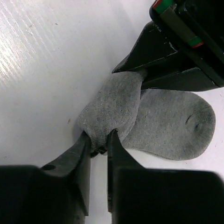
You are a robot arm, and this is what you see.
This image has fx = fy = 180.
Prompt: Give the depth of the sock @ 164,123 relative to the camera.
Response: 20.8 centimetres

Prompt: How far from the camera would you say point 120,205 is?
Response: 3.1 centimetres

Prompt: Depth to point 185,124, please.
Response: 22.4 centimetres

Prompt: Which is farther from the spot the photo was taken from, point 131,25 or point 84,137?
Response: Point 131,25

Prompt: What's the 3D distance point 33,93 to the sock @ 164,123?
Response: 14.1 centimetres

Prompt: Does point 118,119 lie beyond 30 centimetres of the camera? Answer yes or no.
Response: No

